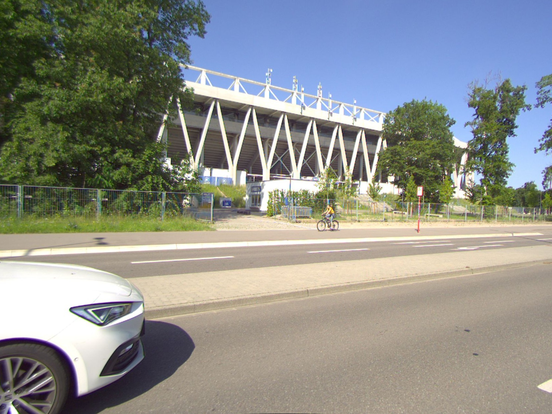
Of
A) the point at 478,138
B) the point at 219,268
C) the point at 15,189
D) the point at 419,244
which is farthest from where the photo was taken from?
the point at 478,138

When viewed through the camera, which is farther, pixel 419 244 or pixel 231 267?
pixel 419 244

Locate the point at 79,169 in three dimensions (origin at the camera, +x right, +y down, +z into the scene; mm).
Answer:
(-12260, -2243, 21714)

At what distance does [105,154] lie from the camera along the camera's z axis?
21263mm

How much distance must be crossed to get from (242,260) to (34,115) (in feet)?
58.2

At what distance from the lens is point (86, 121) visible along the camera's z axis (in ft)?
68.2

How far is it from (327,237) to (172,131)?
65.9 m

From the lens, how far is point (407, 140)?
5312 cm

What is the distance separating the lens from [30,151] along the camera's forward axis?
19831mm

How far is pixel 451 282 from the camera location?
7.03m

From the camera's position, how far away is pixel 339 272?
285 inches

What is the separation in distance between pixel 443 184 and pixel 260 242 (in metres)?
44.0

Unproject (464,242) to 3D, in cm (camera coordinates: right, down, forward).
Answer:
(934, 168, 1654)

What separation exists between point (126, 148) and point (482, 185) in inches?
1923

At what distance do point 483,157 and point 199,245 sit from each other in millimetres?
49159

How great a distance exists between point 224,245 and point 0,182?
12445 mm

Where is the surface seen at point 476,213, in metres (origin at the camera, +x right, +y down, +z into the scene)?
(29.86, 0.97, 49.50)

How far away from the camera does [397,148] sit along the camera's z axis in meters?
53.4

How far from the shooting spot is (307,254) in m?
11.3

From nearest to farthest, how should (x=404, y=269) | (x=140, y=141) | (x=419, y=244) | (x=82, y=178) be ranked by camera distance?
(x=404, y=269) → (x=419, y=244) → (x=82, y=178) → (x=140, y=141)

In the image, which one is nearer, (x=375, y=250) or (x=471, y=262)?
(x=471, y=262)

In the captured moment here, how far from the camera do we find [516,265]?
9.15 m
